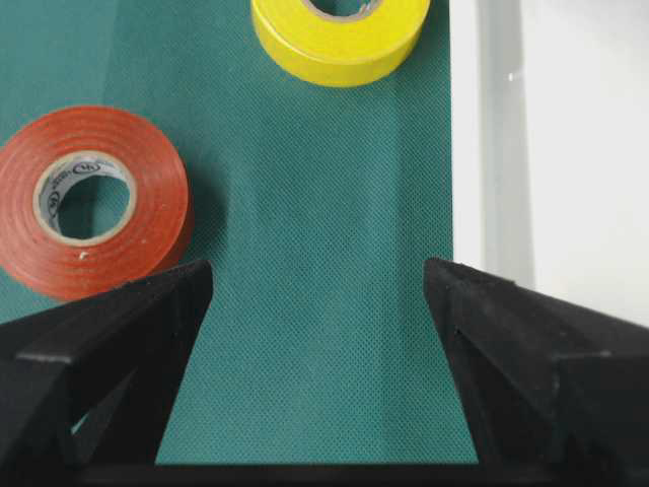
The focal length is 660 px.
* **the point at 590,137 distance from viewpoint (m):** 0.271
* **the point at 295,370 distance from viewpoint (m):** 0.244
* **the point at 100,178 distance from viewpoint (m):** 0.260
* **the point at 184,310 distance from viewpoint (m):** 0.136
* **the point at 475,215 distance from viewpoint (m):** 0.218
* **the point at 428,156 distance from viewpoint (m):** 0.269
